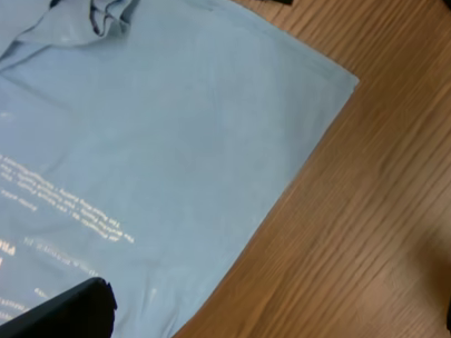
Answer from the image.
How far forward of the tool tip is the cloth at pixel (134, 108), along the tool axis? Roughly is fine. roughly 267 millimetres
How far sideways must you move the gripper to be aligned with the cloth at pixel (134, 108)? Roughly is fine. 144 millimetres left
